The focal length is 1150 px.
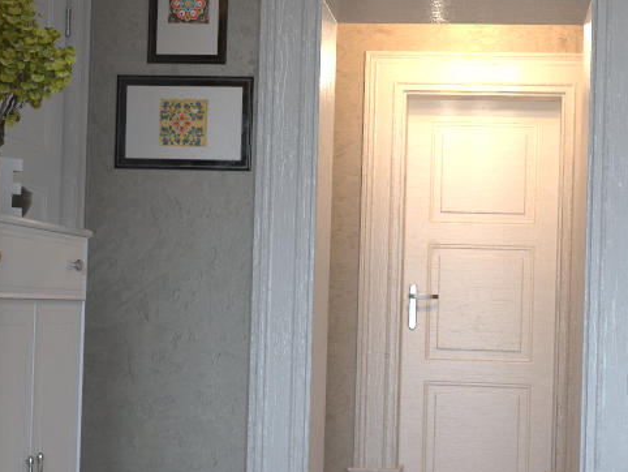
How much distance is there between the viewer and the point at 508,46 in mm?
5756

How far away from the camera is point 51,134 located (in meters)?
3.78

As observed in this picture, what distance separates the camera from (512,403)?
19.1 ft

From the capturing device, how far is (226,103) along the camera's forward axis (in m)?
4.09

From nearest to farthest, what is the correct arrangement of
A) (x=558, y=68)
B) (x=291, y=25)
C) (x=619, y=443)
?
(x=619, y=443) → (x=291, y=25) → (x=558, y=68)

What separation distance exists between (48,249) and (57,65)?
0.46m

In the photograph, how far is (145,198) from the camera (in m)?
4.12

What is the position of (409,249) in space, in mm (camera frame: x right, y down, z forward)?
(495, 71, 5940)

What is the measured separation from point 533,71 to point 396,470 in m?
2.10

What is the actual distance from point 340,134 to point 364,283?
76cm

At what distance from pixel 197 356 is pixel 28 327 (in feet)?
4.88

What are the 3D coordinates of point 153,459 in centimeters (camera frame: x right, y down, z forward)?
(-56, 78, 406)

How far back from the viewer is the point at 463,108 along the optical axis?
5946mm

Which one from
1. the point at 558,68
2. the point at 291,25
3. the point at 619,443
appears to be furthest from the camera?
the point at 558,68

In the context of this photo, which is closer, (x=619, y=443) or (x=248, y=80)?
(x=619, y=443)

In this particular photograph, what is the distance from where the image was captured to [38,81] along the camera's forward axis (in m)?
2.85

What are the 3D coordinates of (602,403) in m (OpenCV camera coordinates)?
(0.97, 0.56, 3.81)

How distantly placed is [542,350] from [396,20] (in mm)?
2185

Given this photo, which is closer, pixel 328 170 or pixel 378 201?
pixel 328 170

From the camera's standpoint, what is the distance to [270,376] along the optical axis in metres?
3.99

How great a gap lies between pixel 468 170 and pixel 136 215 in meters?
2.30

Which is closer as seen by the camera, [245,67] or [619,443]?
[619,443]

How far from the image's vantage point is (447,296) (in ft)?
19.3
